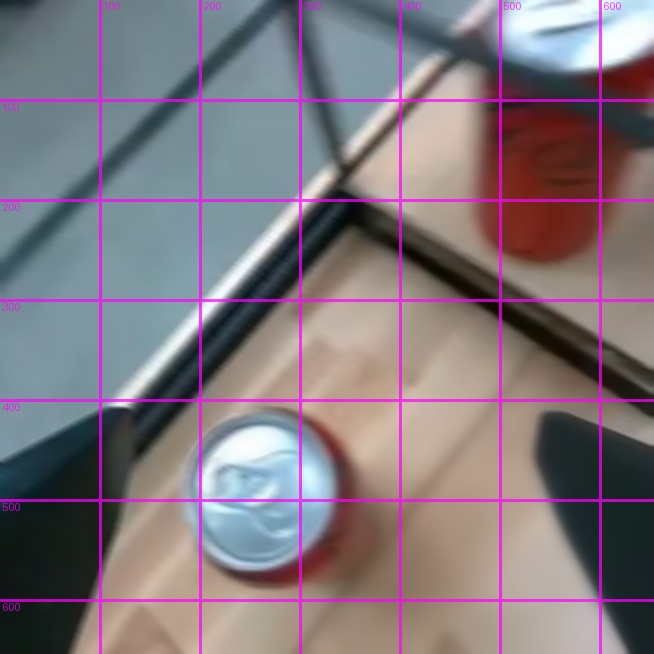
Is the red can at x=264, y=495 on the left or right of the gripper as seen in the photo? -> Left.
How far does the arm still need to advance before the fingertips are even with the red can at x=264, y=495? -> 2.9 inches.
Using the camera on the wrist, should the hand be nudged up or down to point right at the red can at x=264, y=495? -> Down.
